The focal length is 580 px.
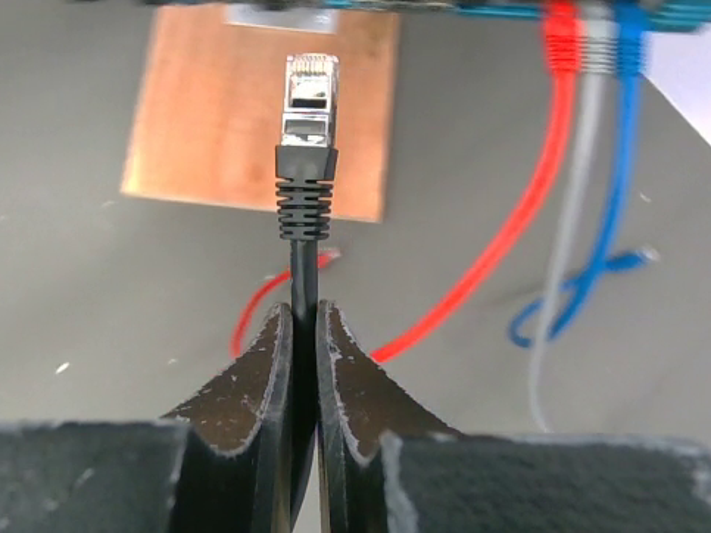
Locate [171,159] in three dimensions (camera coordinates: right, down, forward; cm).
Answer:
(-16.1, -9.3, 49.1)

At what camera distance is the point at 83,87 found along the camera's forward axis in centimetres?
50.4

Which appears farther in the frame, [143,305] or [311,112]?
[143,305]

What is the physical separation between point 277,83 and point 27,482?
51.3cm

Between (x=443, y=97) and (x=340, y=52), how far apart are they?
0.104 m

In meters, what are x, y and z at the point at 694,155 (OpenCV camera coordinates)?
(0.314, -0.104, 0.546)

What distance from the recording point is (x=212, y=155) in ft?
1.623

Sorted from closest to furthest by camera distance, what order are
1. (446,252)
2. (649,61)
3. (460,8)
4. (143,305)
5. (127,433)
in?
(127,433) < (460,8) < (143,305) < (446,252) < (649,61)

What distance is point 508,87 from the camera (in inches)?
21.34

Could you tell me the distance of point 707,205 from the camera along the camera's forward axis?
0.538 m

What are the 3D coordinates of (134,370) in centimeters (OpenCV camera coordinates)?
(-18.2, 8.5, 46.9)

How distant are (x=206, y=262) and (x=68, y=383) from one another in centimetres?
14.9

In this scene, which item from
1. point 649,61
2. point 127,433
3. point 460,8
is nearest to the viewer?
point 127,433

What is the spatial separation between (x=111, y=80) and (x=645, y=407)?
1.806 ft

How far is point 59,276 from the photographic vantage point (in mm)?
475

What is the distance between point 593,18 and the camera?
0.241 metres

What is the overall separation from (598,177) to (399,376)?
0.257 m

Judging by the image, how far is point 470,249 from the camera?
20.16 inches

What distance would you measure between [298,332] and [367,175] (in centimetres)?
38.3

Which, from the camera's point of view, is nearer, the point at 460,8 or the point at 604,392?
the point at 460,8

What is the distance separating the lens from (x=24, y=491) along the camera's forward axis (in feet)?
0.106

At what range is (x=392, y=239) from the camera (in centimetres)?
50.7
